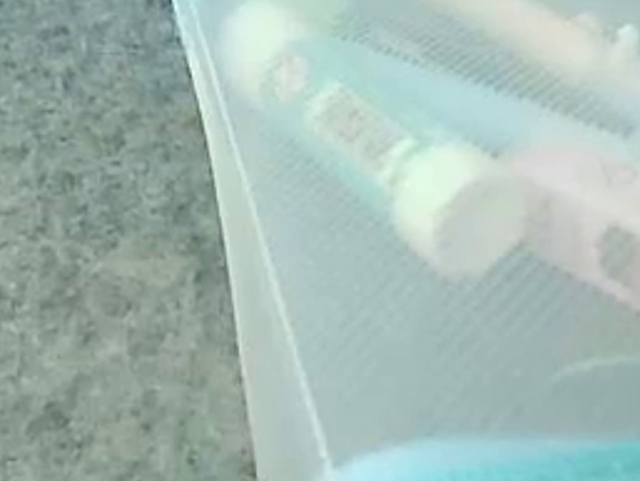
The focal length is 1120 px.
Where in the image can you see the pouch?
(442, 390)

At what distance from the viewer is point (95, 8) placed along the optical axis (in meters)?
0.29

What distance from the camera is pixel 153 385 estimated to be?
0.22 metres

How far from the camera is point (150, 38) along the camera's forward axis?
0.28 meters

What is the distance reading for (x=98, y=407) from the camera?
0.718 feet

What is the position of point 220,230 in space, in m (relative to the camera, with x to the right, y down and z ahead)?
(-0.021, -0.002, 0.243)

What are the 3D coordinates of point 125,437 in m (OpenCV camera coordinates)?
(-0.037, 0.037, 0.214)

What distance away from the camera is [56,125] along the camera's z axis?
10.62 inches

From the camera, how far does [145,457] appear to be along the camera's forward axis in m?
0.21

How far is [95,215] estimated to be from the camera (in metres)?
0.25

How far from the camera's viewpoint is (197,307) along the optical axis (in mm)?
231

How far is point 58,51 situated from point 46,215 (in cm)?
5.2
